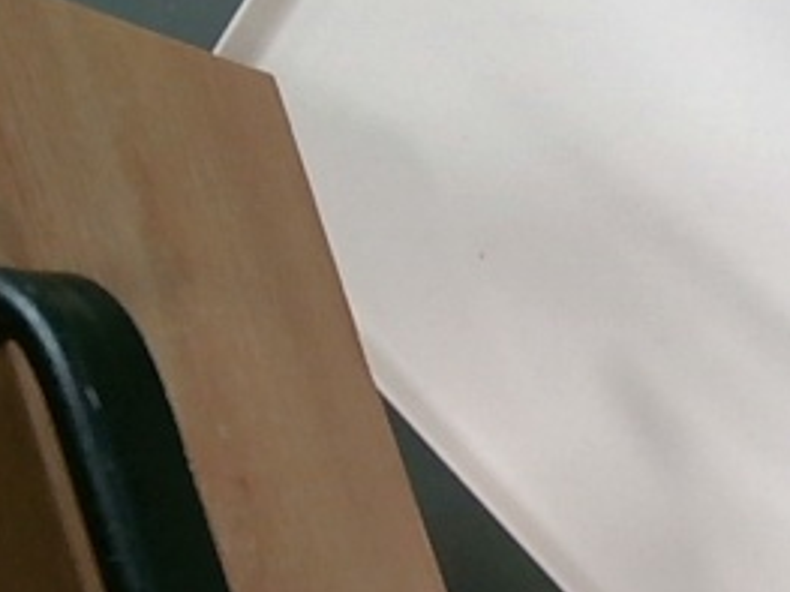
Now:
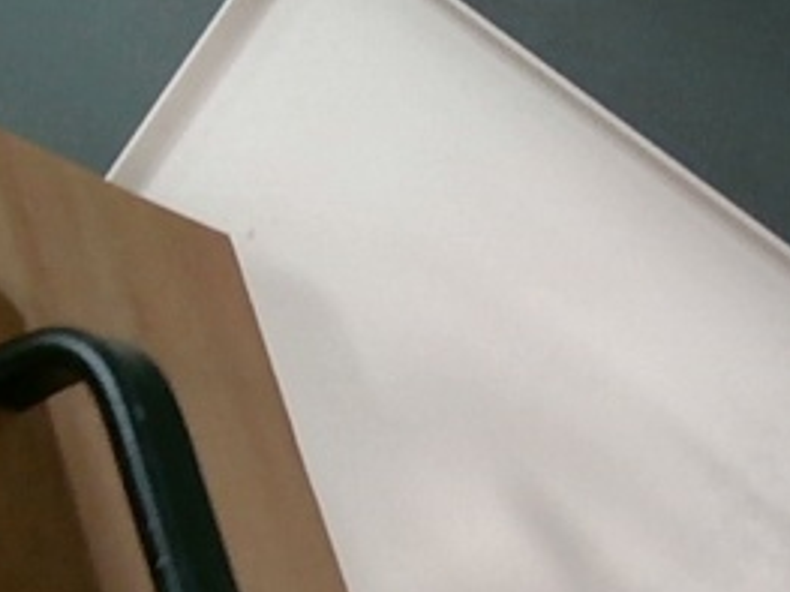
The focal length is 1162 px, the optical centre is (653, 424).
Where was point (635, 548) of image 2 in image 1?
out of view
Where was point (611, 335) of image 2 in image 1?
out of view
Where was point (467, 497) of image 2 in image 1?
[754, 292]
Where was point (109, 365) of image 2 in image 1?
moved
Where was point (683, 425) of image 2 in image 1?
out of view
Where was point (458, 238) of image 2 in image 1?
out of view
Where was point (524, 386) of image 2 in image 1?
out of view
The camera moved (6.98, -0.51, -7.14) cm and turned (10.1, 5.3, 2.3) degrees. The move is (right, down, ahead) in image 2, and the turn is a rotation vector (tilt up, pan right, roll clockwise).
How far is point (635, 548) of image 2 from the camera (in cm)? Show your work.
In image 1: out of view, so can't triangulate
Depth by eye ~ 43.0 cm
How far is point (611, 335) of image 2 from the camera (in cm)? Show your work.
In image 1: out of view, so can't triangulate
Depth by eye ~ 44.1 cm
